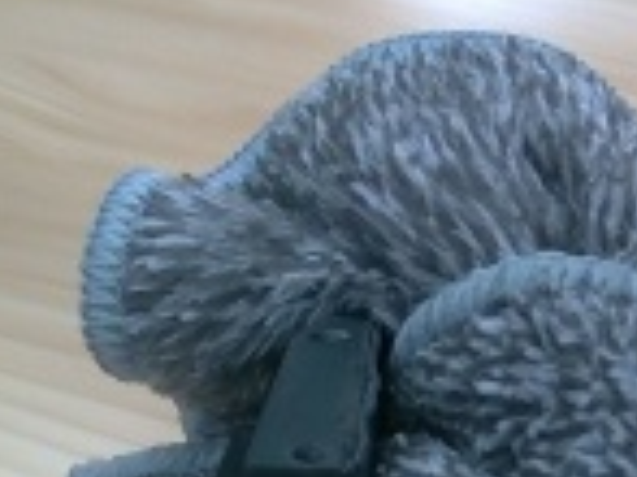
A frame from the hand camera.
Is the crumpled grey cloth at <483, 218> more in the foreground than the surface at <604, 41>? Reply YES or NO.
YES.

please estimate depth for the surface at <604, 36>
Close to 0.311 m.

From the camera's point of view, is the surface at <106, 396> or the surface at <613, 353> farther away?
It's the surface at <106, 396>.

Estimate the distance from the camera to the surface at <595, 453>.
Roughly 0.074 m.

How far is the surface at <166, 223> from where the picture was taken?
Its depth is about 0.102 m.

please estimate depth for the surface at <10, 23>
Maybe 0.372 m.

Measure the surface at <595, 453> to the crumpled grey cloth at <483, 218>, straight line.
That's roughly 0.030 m.

